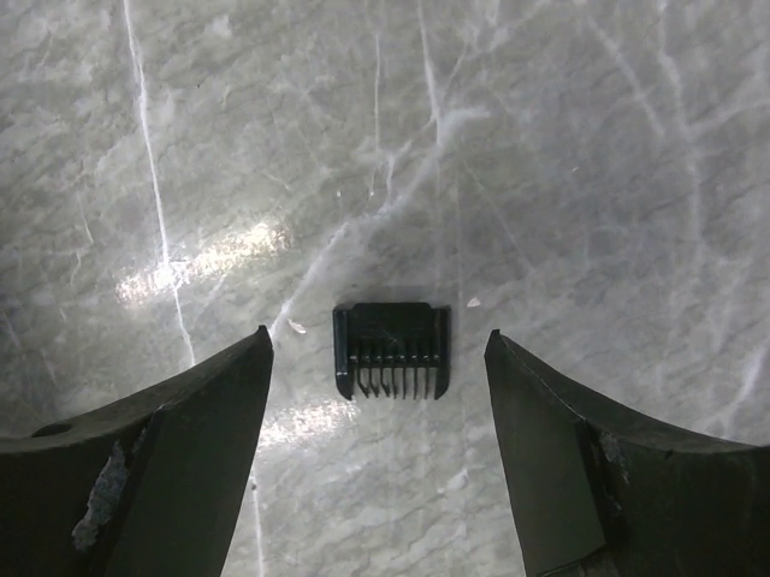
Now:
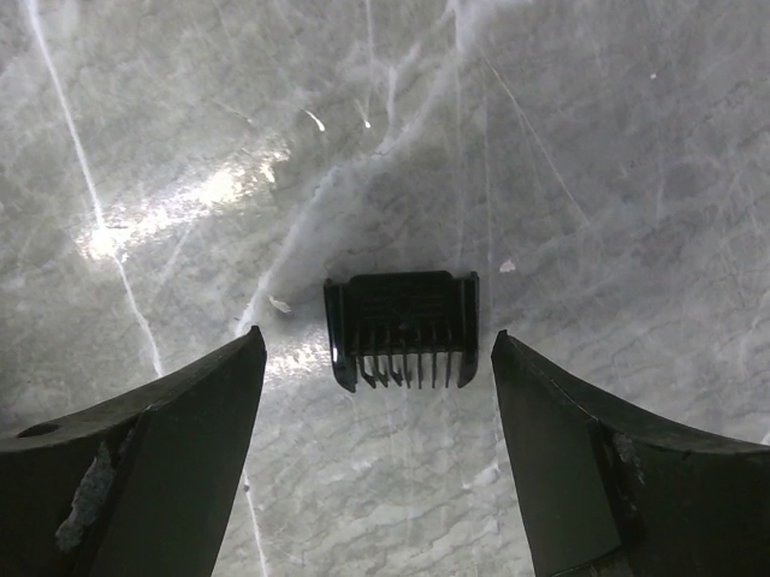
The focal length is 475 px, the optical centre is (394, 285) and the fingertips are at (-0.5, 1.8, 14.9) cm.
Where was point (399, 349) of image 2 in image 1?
[388, 364]
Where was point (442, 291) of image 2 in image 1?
[423, 317]
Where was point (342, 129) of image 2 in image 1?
[353, 196]
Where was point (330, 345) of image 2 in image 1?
[334, 359]
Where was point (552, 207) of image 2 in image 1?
[507, 258]
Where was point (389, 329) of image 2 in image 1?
[381, 346]
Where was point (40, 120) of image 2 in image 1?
[133, 180]
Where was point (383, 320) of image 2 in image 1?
[377, 339]
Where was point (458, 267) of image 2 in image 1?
[436, 301]
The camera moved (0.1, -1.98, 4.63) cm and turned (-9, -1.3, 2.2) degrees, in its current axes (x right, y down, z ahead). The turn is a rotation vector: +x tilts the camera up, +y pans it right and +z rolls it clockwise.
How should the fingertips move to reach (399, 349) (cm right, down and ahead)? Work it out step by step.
In image 1: (388, 364)
Lens distortion: small
With the camera's turn undone = (388, 364) rotated by (9, 1.3, -2.2) degrees = (400, 289)
Disparity in y = 289 − 349 = -60 px
Pixels from centre = 289 − 285 = 4 px
Depth = (focal length × move down − pixels from centre × move ahead) / disparity = (475 × (-1.98) − 4 × 4.63) / (-60) = (-940.5 − 18.52) / (-60) = -959.02 / (-60) = 16.0 cm
Right of the camera = (x − centre x) × depth / focal length = (399 − 394) × 16.0 / 475 = 0.2 cm
Down from the camera = (y − centre y) × depth / focal length = (349 − 285) × 16.0 / 475 = 2.2 cm
Offset = (right, down, depth) − fingertips = (0.2, 2.2, 16.0) − (-0.5, 1.8, 14.9) = (0.7, 0.4, 1.1) cm
Is that point where the fingertips would close? maybe
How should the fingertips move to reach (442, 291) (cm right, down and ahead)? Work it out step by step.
In image 1: (423, 317)
Lens distortion: small
With the camera's turn undone = (423, 317) rotated by (9, 1.3, -2.2) degrees = (434, 241)
Disparity in y = 241 − 291 = -50 px
Pixels from centre = 241 − 285 = -44 px
Depth = (focal length × move down − pixels from centre × move ahead) / disparity = (475 × (-1.98) − (-44) × 4.63) / (-50) = (-940.5 − (-203.72)) / (-50) = -736.78 / (-50) = 14.7 cm
Right of the camera = (x − centre x) × depth / focal length = (442 − 394) × 14.7 / 475 = 1.5 cm
Down from the camera = (y − centre y) × depth / focal length = (291 − 285) × 14.7 / 475 = 0.2 cm
Offset = (right, down, depth) − fingertips = (1.5, 0.2, 14.7) − (-0.5, 1.8, 14.9) = (2.0, -1.6, -0.2) cm
Is that point where the fingertips would close? maybe
